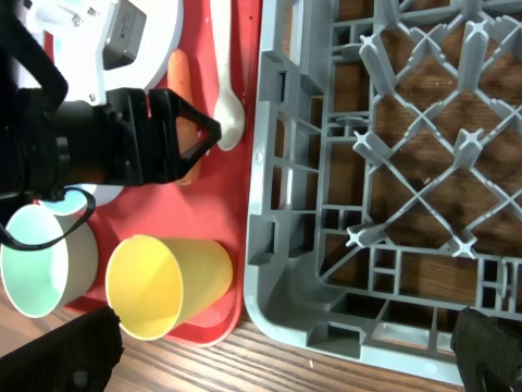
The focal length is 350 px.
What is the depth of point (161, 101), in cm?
24.4
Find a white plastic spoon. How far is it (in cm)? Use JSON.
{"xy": [230, 113], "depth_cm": 31.8}
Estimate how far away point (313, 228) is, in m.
0.278
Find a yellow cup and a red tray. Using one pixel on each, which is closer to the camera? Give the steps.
Yellow cup: at (154, 278), depth ≈ 29.1 cm
Red tray: at (198, 210), depth ≈ 33.9 cm
Depths: 29.1 < 33.9
Closer to the camera: yellow cup
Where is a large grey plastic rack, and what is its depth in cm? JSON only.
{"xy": [295, 303], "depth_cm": 23.1}
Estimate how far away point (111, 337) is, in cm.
9.1
